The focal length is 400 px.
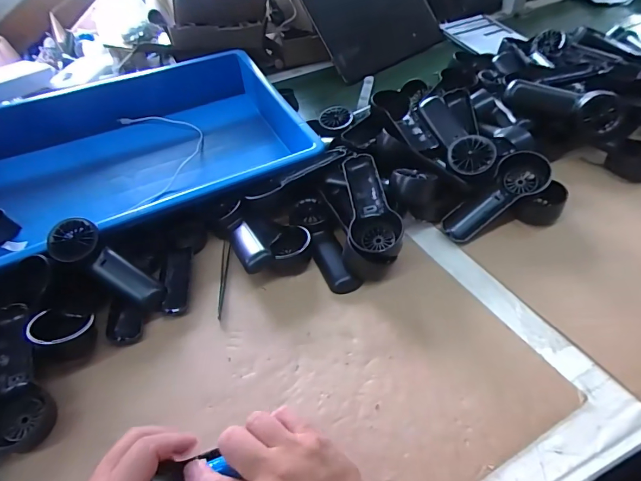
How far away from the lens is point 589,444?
14.31 inches

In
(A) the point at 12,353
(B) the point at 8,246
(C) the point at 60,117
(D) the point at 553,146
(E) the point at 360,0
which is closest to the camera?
(A) the point at 12,353

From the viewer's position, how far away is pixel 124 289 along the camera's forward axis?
44.4cm

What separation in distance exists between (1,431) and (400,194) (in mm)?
496

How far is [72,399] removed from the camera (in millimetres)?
398

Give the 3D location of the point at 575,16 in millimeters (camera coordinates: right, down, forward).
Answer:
(714, -633, 1182)

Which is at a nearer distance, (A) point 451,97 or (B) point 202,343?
(B) point 202,343

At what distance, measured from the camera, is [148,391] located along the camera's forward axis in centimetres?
40.6

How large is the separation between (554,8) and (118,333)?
1391 millimetres

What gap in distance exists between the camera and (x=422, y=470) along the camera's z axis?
0.35m

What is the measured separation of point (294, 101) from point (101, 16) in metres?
0.51

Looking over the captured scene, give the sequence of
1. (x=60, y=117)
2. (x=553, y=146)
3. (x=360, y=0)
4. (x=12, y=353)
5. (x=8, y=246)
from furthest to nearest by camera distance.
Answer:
(x=360, y=0)
(x=60, y=117)
(x=553, y=146)
(x=8, y=246)
(x=12, y=353)

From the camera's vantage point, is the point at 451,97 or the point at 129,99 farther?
the point at 129,99

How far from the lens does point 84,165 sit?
2.317 feet

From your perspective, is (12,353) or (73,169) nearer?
(12,353)

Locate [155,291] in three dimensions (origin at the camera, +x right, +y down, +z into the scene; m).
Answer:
(-0.195, 0.060, 0.457)

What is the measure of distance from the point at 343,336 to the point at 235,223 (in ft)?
0.68

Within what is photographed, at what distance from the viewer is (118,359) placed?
433 millimetres

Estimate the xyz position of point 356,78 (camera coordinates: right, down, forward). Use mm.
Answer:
(77, -352, 876)

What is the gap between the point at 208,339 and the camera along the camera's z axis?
444mm

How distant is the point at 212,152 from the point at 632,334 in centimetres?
63.9

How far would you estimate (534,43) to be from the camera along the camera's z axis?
750mm

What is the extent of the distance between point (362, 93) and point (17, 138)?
649 millimetres
